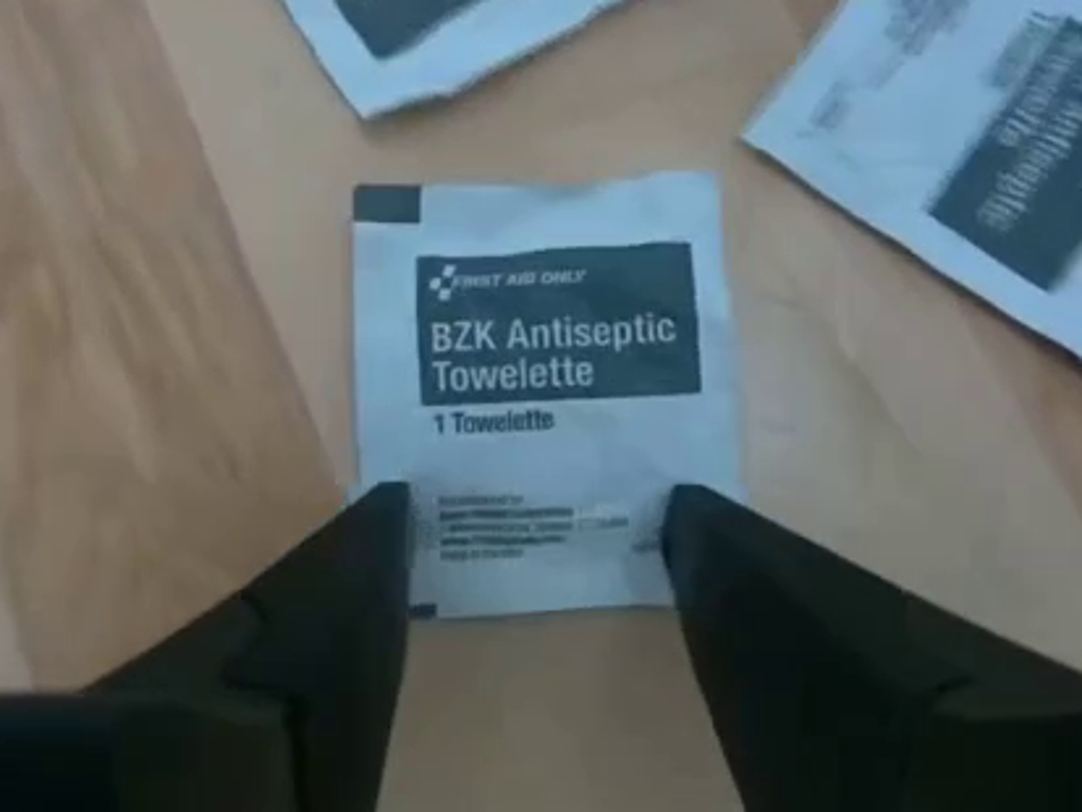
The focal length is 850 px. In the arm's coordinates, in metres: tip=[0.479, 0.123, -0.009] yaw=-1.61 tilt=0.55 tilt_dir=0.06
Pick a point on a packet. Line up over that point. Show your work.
Packet: pixel (546, 328)
Where the gripper would land: (549, 517)
Error right in the image ≈ 0.000 m
Error up in the image ≈ 0.024 m
Image right, in the arm's axes = (cos(yaw), sin(yaw)) = (cos(-1.61), sin(-1.61)) = (-0.039, -0.999)
Image up, in the arm's axes = (-sin(yaw), cos(yaw)) = (0.999, -0.039)
Move = error right × image right + error up × image up = 0.000 × (-0.039, -0.999) + 0.024 × (0.999, -0.039) = (0.024, -0.001) m
Target = tip + move = (0.479, 0.123) + (0.024, -0.001) = (0.503, 0.122) m
Length of the move = √(0.024² + (-0.001)²) = 0.024 m
Lined up before the move (within 0.02 m)? 0.024 ≥ 0.02, so no
